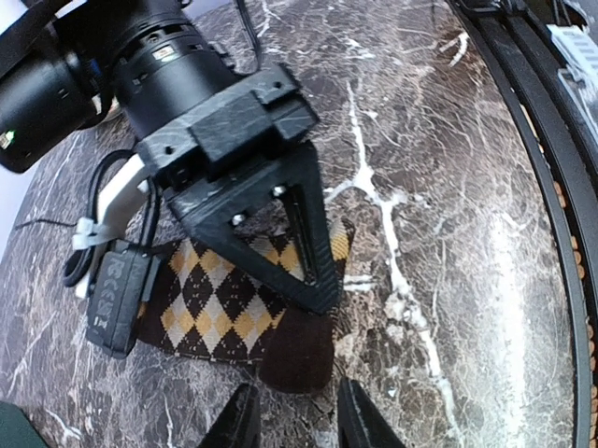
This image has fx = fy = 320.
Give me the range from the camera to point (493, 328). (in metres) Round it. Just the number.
0.13
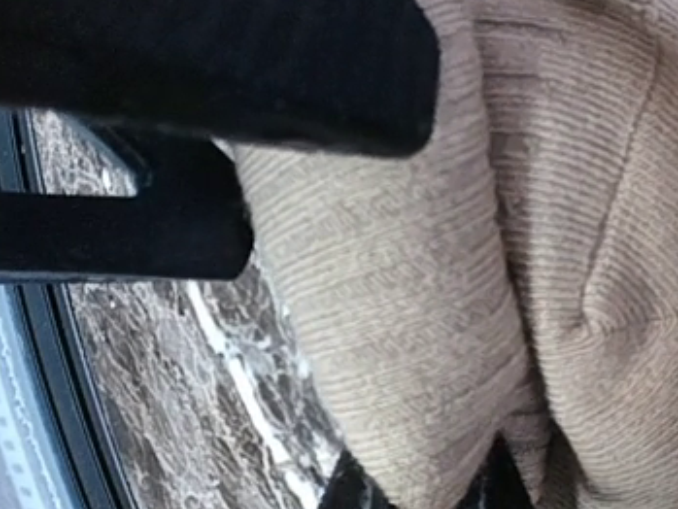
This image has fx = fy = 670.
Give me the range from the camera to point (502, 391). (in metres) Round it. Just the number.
0.07
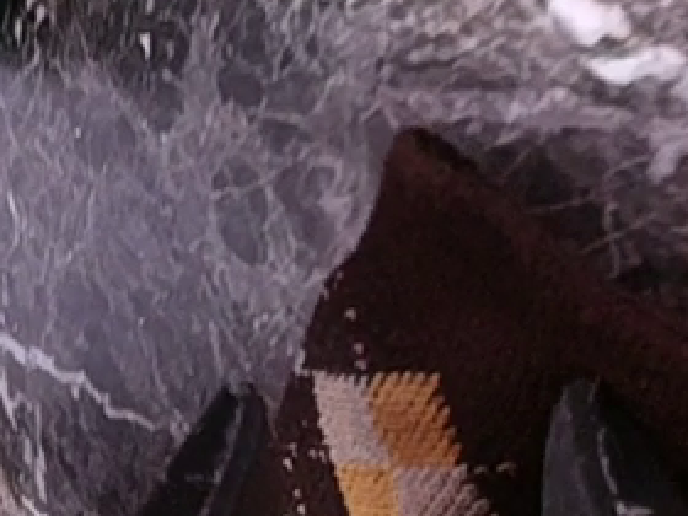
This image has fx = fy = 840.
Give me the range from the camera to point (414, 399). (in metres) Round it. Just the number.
0.11
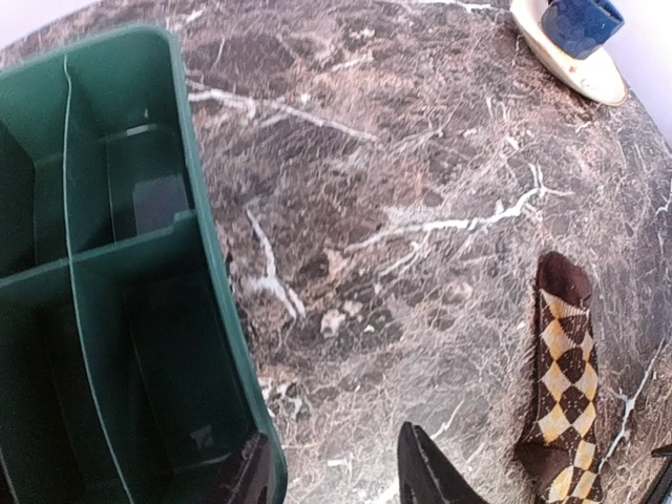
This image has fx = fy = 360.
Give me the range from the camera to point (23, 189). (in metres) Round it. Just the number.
0.17
